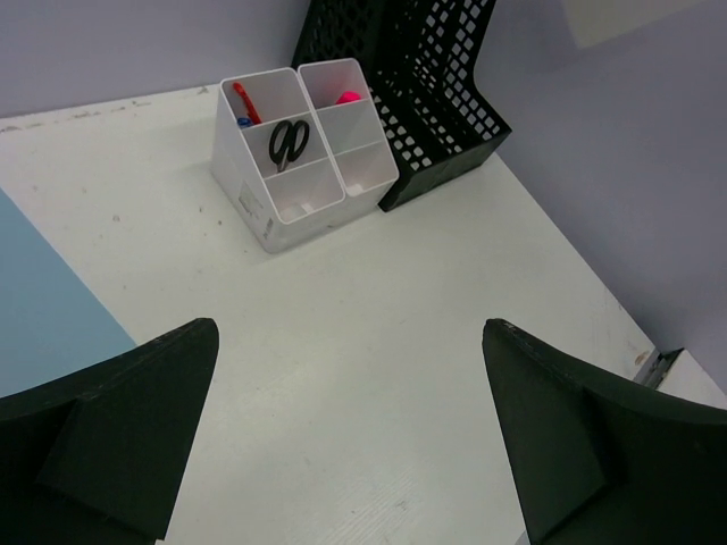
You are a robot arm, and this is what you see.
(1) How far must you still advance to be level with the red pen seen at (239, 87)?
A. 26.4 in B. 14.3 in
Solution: B.
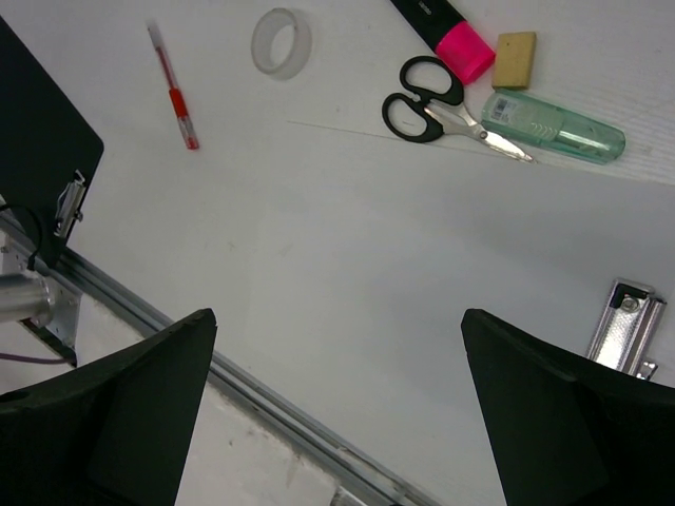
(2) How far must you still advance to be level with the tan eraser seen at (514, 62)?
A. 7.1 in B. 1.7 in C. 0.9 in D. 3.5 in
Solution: A.
